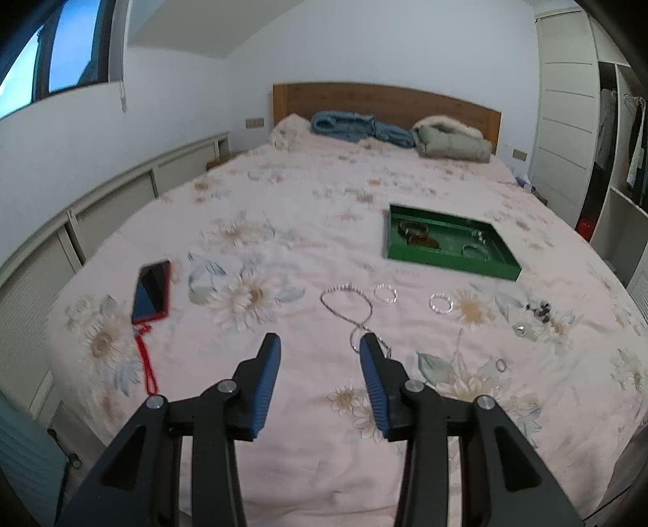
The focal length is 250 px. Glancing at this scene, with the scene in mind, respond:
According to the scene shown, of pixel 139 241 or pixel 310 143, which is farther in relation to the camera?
pixel 310 143

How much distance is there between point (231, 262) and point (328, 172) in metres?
0.660

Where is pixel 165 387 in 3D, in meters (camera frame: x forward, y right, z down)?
(0.257, -0.204, 0.150)

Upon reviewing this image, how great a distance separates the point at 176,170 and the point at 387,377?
1768mm

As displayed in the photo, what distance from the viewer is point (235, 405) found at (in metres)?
0.070

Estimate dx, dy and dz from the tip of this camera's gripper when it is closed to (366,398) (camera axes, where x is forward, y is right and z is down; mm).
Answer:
(128, 53, 109)

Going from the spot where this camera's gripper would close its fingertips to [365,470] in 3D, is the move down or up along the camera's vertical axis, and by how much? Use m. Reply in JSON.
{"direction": "down", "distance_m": 0.166}

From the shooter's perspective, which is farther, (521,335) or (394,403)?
(521,335)

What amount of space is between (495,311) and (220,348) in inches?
17.25

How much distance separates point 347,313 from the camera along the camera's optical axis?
0.358 m

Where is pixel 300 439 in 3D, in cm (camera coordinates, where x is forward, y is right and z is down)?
(22.2, -2.2, 17.6)

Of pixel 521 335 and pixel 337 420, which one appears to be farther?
pixel 521 335

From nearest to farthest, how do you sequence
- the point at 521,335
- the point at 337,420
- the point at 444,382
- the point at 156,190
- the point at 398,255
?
the point at 337,420, the point at 444,382, the point at 521,335, the point at 398,255, the point at 156,190

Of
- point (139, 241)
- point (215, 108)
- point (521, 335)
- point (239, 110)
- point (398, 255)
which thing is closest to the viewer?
point (521, 335)

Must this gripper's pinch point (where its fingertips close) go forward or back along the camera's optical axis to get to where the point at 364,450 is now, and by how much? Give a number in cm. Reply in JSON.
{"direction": "forward", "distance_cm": 8.1}

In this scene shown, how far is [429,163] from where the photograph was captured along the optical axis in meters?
1.214

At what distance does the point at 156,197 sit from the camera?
4.110ft

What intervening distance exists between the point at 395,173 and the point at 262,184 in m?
0.557

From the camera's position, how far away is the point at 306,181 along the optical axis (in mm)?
850

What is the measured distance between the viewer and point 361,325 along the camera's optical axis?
13.36 inches

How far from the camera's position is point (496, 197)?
0.853 meters

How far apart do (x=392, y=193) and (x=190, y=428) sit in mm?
824

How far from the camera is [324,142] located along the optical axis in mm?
1383

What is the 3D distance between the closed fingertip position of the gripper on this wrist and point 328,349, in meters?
0.191

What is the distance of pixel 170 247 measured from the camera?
0.494 m

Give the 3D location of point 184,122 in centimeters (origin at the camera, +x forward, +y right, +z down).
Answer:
(127.7, -92.4, -102.4)

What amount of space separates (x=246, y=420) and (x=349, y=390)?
0.745 ft
